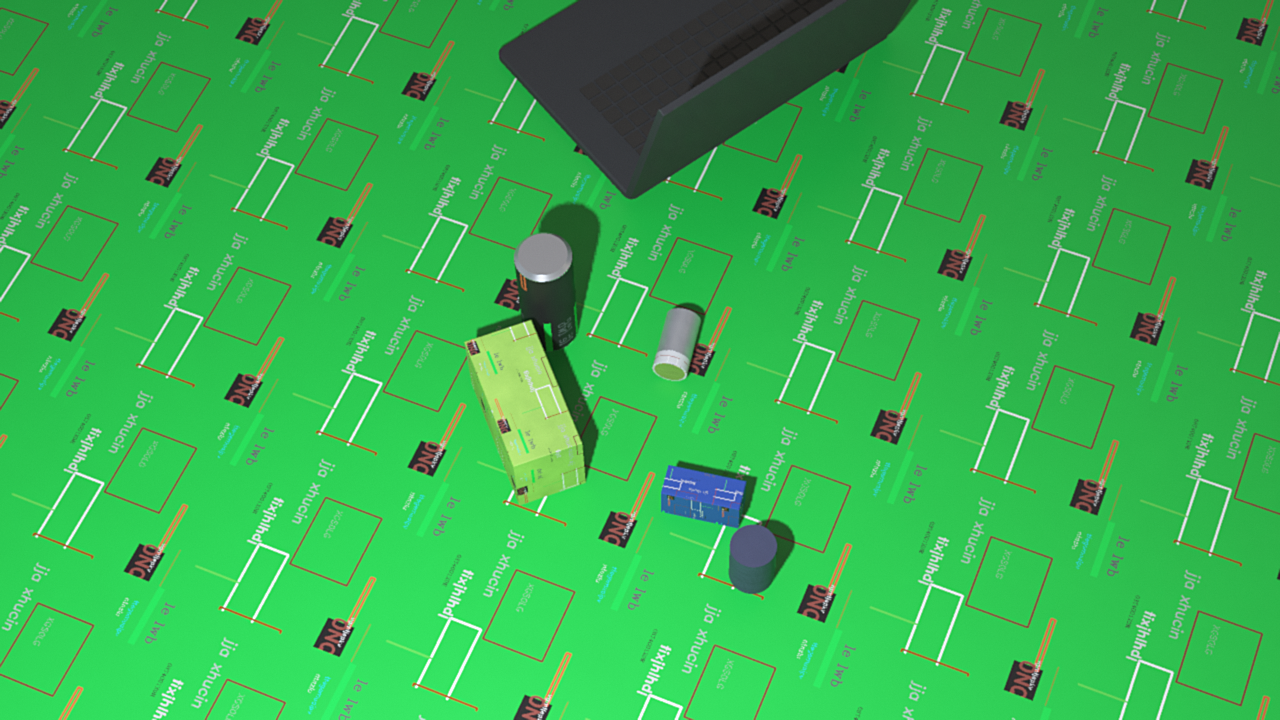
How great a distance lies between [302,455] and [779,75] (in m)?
0.582

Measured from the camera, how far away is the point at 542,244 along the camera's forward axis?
1998 mm

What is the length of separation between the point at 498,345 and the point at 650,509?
0.204m

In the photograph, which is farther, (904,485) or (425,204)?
(425,204)

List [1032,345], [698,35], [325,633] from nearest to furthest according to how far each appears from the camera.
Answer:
1. [325,633]
2. [1032,345]
3. [698,35]

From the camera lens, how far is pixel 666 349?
2059mm

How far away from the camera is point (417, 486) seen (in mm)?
2028

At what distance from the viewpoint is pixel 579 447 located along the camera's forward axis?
1.963 meters

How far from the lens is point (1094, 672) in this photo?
1924 millimetres

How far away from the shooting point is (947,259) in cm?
214.0

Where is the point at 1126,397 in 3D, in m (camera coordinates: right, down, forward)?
(0.456, 0.035, 2.060)

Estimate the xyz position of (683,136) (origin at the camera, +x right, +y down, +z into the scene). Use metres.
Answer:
(0.041, -0.212, 2.087)

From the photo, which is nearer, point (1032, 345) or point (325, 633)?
point (325, 633)

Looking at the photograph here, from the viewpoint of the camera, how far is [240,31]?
229.7cm

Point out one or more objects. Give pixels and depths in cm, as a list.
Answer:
- cylinder (752, 559): 192.2 cm

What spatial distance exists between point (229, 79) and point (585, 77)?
1.208ft

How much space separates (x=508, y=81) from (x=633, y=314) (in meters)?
0.309

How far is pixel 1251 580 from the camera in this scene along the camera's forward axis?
1.965 meters
